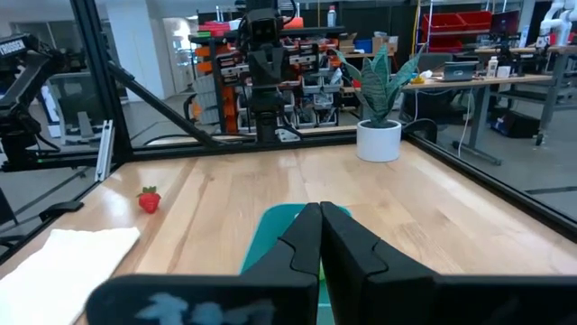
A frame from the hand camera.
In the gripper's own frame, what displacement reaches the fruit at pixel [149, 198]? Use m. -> left by 0.246 metres, down by 0.166 metres, forward by 0.334 metres
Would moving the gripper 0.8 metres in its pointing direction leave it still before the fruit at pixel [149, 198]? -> no
